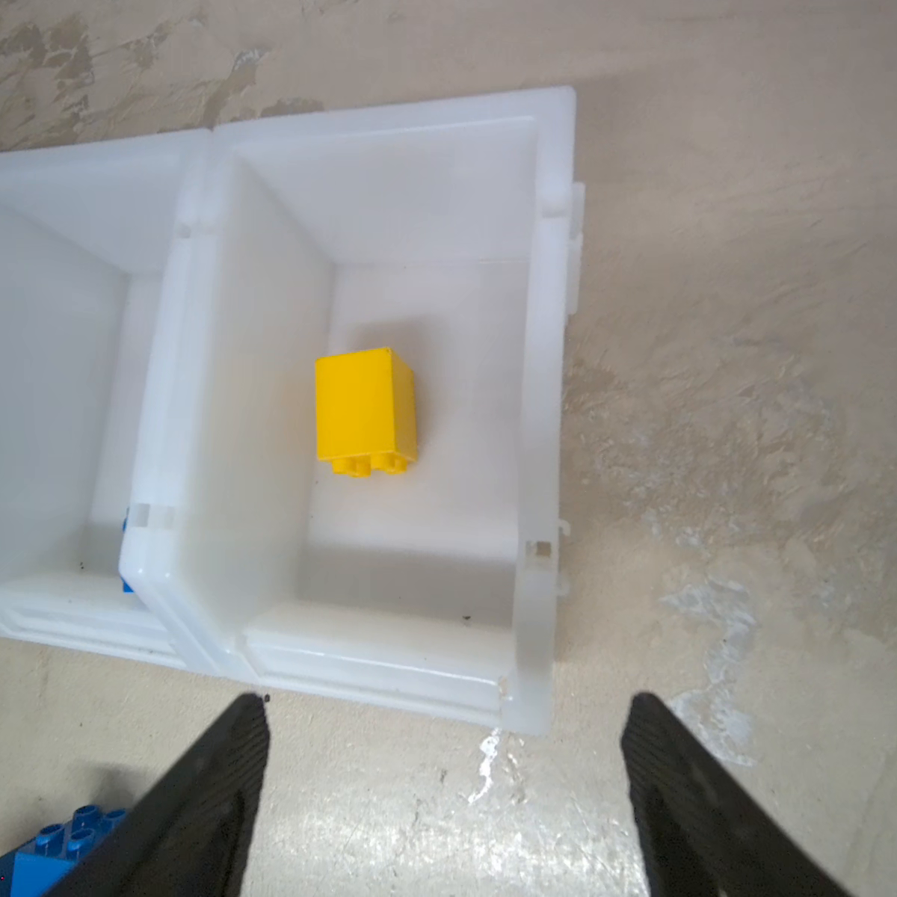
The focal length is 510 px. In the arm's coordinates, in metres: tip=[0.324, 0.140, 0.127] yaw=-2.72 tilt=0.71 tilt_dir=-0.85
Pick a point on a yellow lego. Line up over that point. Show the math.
Yellow lego: pixel (362, 381)
Where the gripper would land: (497, 657)
Error right in the image ≈ -0.049 m
Error up in the image ≈ 0.091 m
Image right, in the arm's axes = (cos(yaw), sin(yaw)) = (cos(-2.72), sin(-2.72)) = (-0.912, -0.409)
Image up, in the arm's axes = (-sin(yaw), cos(yaw)) = (0.409, -0.912)
Move = error right * image right + error up * image up = -0.049 * (-0.912, -0.409) + 0.091 * (0.409, -0.912) = (0.082, -0.063) m
Target = tip + move = (0.324, 0.140) + (0.082, -0.063) = (0.406, 0.077) m
Distance to move = sqrt(0.082^2 + (-0.063)^2) = 0.103 m
Lined up before moving (within 0.02 m)? 0.103 >= 0.02, so no
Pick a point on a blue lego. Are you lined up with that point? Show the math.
Blue lego: pixel (53, 851)
Where the gripper would land: (497, 657)
Error right in the image ≈ -0.188 m
Error up in the image ≈ -0.080 m
Image right, in the arm's axes = (cos(yaw), sin(yaw)) = (cos(-2.72), sin(-2.72)) = (-0.912, -0.409)
Image up, in the arm's axes = (-sin(yaw), cos(yaw)) = (0.409, -0.912)
Move = error right * image right + error up * image up = -0.188 * (-0.912, -0.409) + (-0.080) * (0.409, -0.912) = (0.139, 0.150) m
Target = tip + move = (0.324, 0.140) + (0.139, 0.150) = (0.463, 0.290) m
Distance to move = sqrt(0.139^2 + 0.150^2) = 0.205 m
Lined up (within 0.02 m)? 0.205 >= 0.02, so no
